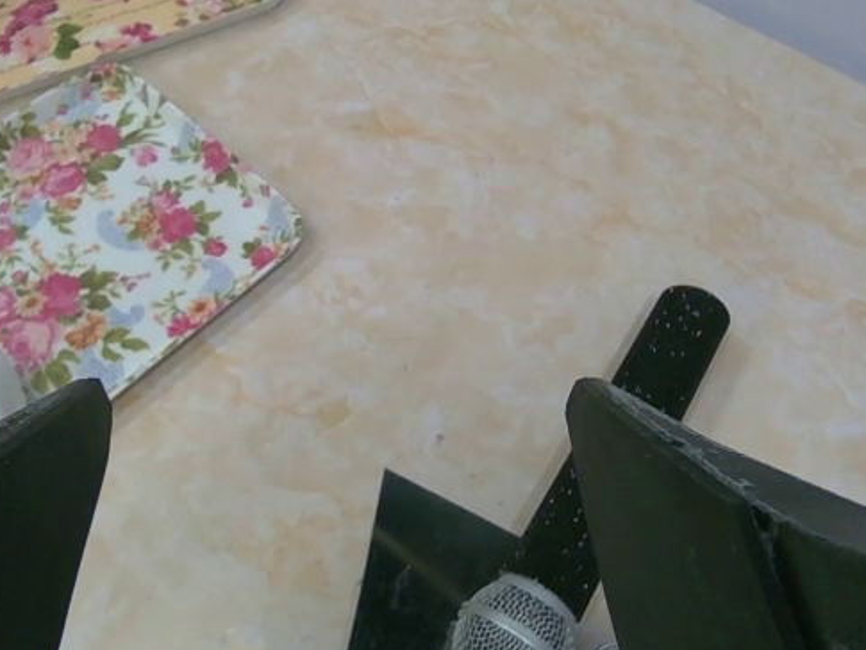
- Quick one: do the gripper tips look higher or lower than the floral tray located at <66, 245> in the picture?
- In the picture, the gripper tips appear lower than the floral tray located at <66, 245>.
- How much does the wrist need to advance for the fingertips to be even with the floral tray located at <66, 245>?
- 24.4 centimeters ahead.
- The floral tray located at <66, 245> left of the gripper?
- yep
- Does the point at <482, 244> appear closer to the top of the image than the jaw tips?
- Yep.
